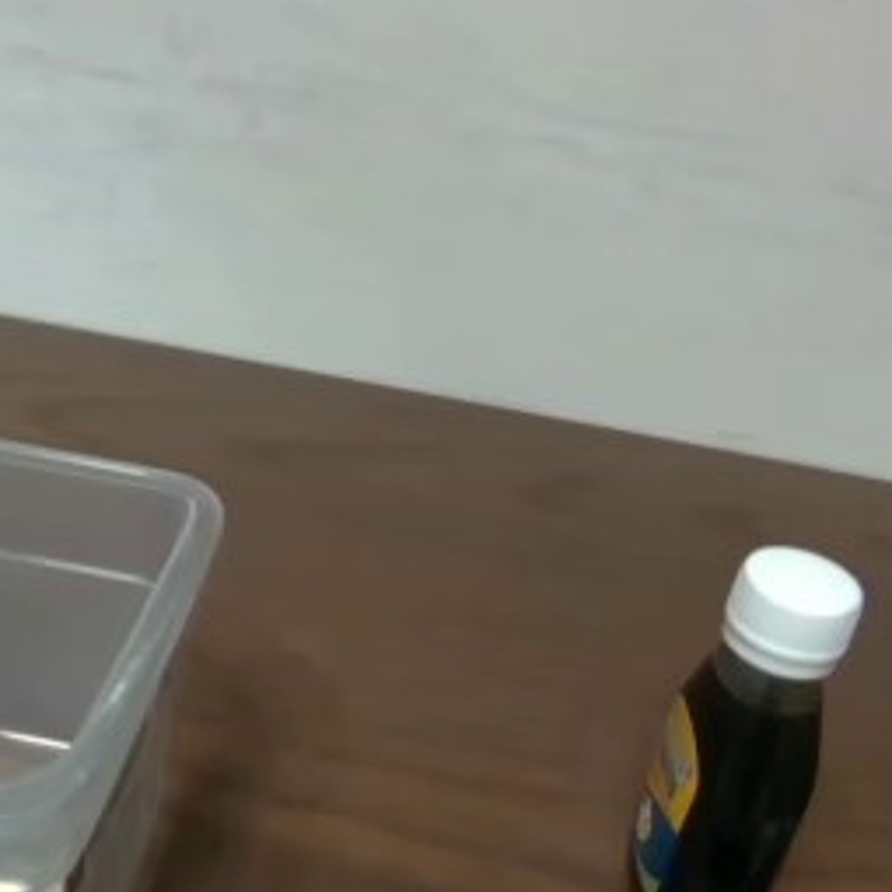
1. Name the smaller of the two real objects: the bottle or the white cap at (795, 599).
white cap
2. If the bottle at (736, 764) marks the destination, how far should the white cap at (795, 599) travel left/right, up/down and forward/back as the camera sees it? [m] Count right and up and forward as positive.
(-0.009, -0.043, 0.017)
